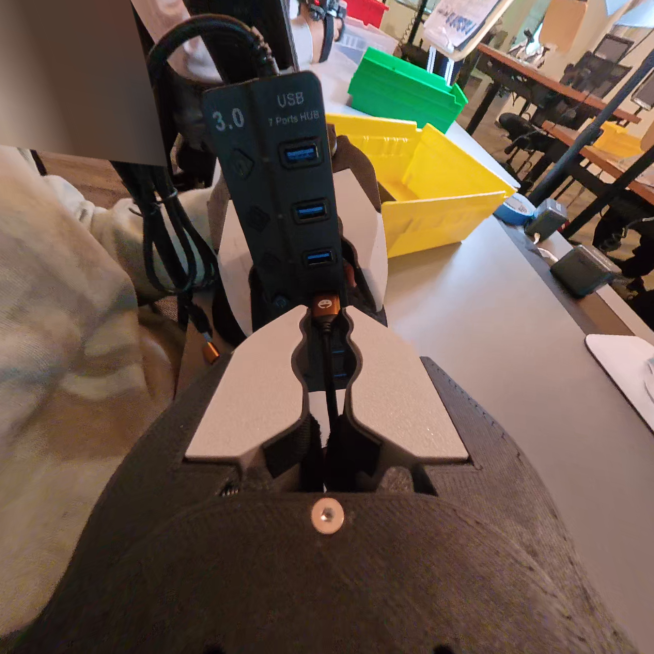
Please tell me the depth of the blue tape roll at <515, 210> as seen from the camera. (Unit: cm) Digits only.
58.0
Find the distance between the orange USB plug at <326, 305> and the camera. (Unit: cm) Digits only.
13.6
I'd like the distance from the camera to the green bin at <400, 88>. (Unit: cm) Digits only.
67.9
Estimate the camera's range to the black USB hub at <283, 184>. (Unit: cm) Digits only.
11.2
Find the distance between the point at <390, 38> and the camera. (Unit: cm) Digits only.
101.3
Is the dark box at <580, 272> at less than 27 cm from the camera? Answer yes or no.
No.
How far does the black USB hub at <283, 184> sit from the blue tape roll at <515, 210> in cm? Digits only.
65.3
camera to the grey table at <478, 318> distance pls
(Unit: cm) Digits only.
38.0
